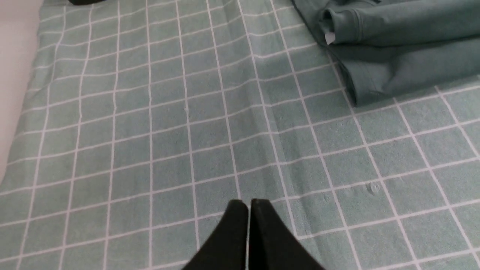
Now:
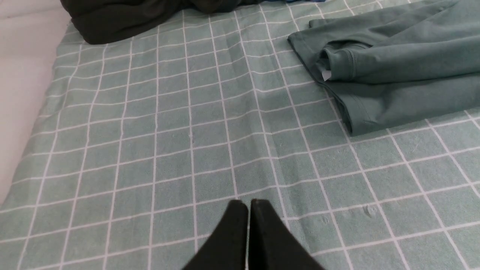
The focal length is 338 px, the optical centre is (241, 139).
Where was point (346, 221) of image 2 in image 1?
[348, 199]
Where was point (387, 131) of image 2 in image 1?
[394, 100]
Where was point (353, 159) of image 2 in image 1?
[357, 132]
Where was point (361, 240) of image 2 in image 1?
[363, 220]
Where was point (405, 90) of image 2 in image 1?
[415, 54]
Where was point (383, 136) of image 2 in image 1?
[389, 106]
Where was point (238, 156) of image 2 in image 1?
[236, 132]
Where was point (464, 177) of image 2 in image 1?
[472, 151]
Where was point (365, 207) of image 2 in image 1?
[368, 185]
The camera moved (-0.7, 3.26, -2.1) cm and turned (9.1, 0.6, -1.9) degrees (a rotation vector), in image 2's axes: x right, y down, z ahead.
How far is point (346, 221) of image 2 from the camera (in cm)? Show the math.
Match in image 1: (348, 199)
Lens distortion: small
Corrected for the turn = (348, 199) rotated by (-9.1, -0.6, 1.9) degrees = (346, 260)
Parallax in y = 260 - 221 = 39 px
Pixels from centre = 260 - 139 = 121 px
Depth = (focal length * move down - pixels from centre * move ahead) / parallax = (338 * 3.26 - 121 * (-2.1)) / 39 = (1101.88 - (-254.1)) / 39 = 1355.98 / 39 = 34.8 cm
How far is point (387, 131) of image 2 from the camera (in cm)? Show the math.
Match in image 1: (394, 100)
Lens distortion: small
Corrected for the turn = (394, 100) rotated by (-9.1, -0.6, 1.9) degrees = (389, 159)
Parallax in y = 159 - 131 = 28 px
Pixels from centre = 159 - 139 = 20 px
Depth = (focal length * move down - pixels from centre * move ahead) / parallax = (338 * 3.26 - 20 * (-2.1)) / 28 = (1101.88 - (-42)) / 28 = 1143.88 / 28 = 40.9 cm
